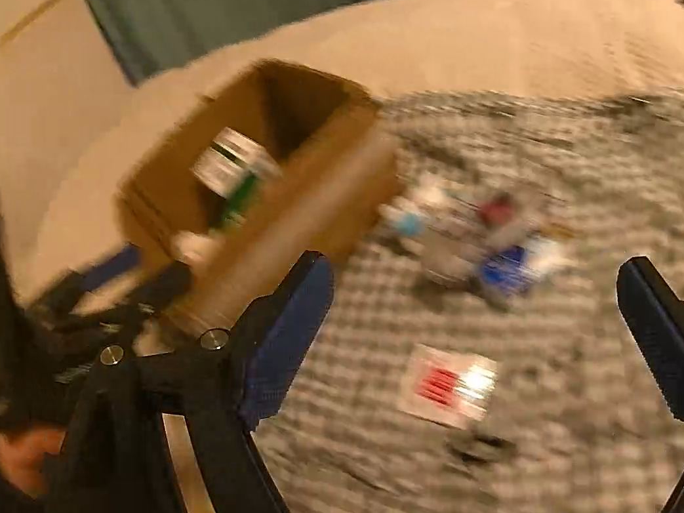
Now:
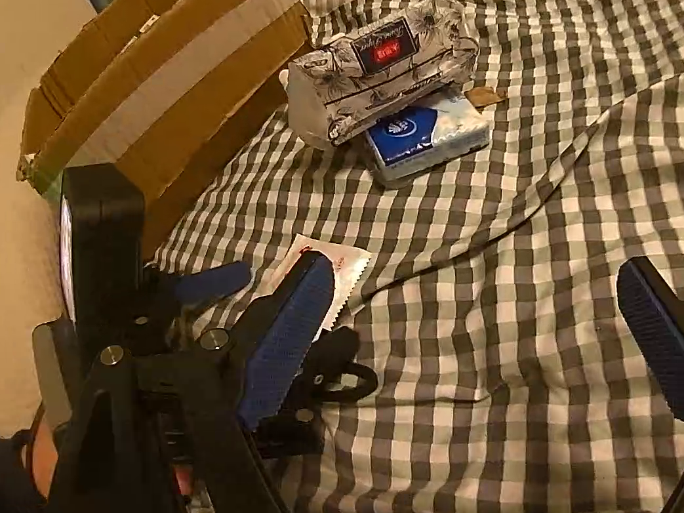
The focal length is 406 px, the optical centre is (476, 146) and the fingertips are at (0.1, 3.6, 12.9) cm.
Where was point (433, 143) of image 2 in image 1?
[522, 272]
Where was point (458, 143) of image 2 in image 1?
[541, 271]
